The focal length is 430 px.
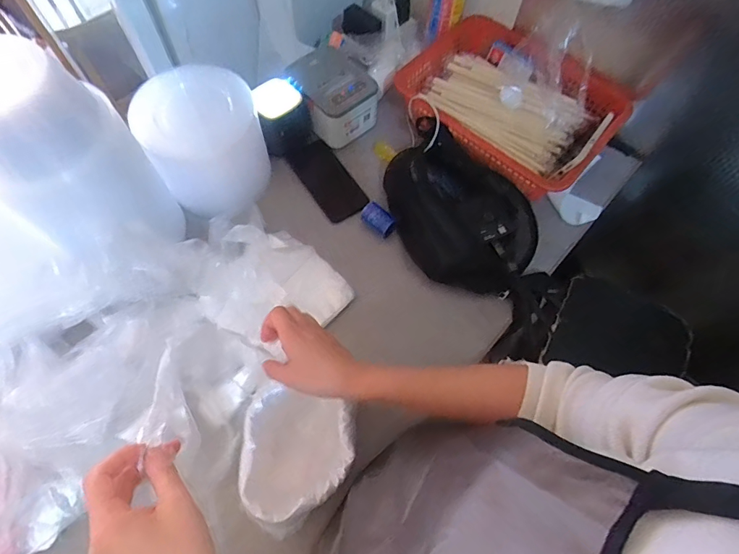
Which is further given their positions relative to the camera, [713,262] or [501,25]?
[713,262]

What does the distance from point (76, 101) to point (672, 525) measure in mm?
620

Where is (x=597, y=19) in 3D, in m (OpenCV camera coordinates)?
(0.344, -0.389, 0.654)

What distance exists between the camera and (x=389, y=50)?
2.608ft

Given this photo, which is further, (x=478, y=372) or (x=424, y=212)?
(x=424, y=212)

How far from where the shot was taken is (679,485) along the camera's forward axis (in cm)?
21.9

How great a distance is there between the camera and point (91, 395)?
0.477 meters

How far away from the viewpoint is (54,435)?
0.444 m

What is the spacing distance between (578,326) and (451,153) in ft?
2.006

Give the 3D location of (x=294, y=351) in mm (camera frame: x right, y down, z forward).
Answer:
(-81, 80, 466)

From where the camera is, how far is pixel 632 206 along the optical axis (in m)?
0.949

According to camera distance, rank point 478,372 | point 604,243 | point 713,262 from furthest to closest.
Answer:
1. point 604,243
2. point 713,262
3. point 478,372

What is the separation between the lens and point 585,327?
1.043m

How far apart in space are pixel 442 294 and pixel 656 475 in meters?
0.434

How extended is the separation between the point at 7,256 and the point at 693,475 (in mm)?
655

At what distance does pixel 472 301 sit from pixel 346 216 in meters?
0.240

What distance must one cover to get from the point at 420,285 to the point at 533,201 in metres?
0.227

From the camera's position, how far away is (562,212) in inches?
28.54

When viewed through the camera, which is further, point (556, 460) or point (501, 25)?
point (501, 25)

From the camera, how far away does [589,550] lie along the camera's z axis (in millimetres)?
219

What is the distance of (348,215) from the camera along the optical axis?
70.5 cm

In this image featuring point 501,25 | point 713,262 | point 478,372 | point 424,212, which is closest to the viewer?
point 478,372

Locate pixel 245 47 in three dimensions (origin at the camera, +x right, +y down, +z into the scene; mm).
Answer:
(-222, -412, 778)
